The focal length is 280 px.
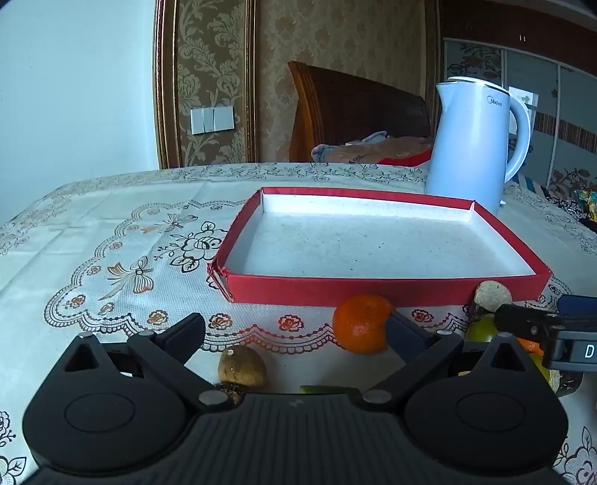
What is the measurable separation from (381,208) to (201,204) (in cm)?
26.0

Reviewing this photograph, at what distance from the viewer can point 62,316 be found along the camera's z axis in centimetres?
18.3

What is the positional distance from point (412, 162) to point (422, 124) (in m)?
1.294

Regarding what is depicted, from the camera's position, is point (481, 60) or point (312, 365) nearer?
point (312, 365)

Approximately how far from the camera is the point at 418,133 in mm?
2085

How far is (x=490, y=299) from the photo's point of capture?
17.6 centimetres

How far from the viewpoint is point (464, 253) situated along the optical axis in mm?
287

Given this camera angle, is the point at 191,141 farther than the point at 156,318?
Yes

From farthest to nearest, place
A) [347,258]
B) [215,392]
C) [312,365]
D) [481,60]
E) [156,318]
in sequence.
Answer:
[481,60] → [347,258] → [156,318] → [312,365] → [215,392]

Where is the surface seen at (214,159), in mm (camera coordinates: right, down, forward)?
(-298, -325, 964)

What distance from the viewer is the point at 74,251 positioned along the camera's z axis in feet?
0.911

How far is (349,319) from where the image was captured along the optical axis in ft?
0.560

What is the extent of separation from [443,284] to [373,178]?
39.6cm

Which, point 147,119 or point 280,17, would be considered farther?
point 280,17

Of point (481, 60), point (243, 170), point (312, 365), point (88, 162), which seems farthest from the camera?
point (481, 60)

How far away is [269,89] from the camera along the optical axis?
1069 millimetres

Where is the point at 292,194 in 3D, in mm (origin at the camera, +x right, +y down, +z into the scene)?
(-4, -70, 359)

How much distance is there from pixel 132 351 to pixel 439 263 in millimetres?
281

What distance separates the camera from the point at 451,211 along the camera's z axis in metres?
0.356

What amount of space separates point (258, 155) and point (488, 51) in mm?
3381

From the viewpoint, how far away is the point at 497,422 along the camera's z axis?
0.130 ft

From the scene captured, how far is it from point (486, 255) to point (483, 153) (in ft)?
0.634

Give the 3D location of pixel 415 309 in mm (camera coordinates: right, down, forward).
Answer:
(99, 50, 211)
